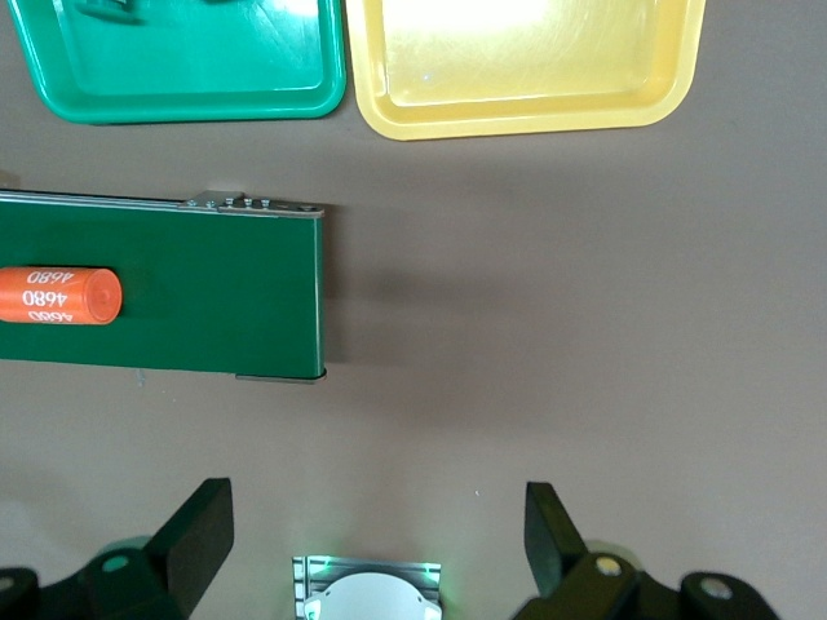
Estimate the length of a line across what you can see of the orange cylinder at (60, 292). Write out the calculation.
Physical span ≈ 4.5 cm
Edges: (60, 324), (61, 268)
Apparent span = √((61 - 60)² + (324 - 268)²) = 56 px
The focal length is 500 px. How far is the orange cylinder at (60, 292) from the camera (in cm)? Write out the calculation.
Depth = focal length × physical span / apparent span = 500 × 4.5 / 56 = 40.2 cm
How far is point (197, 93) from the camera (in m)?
0.420
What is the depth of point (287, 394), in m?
0.550
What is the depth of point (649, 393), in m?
0.539
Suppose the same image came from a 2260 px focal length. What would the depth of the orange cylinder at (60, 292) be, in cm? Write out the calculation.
Depth = focal length × physical span / apparent span = 2260 × 4.5 / 56 = 181.6 cm
